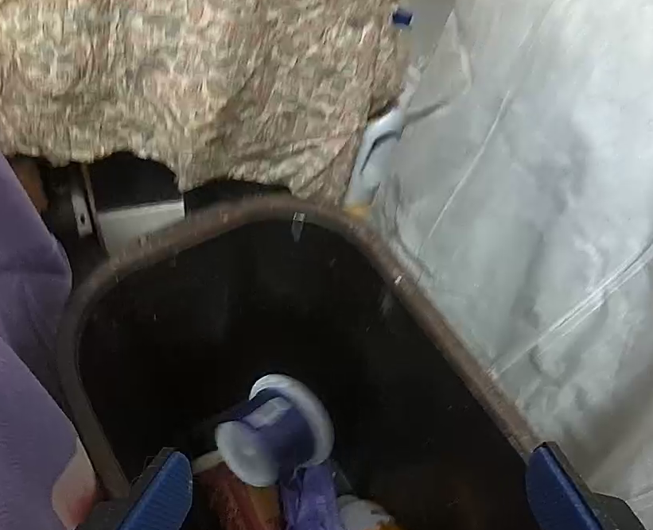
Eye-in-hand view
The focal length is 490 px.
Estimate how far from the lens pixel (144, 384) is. 343 millimetres
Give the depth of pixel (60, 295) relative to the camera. 292 millimetres
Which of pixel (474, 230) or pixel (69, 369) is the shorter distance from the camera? Pixel (69, 369)
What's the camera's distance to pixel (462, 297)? 465 millimetres
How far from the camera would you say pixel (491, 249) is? 414 millimetres
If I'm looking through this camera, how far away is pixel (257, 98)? 644 millimetres
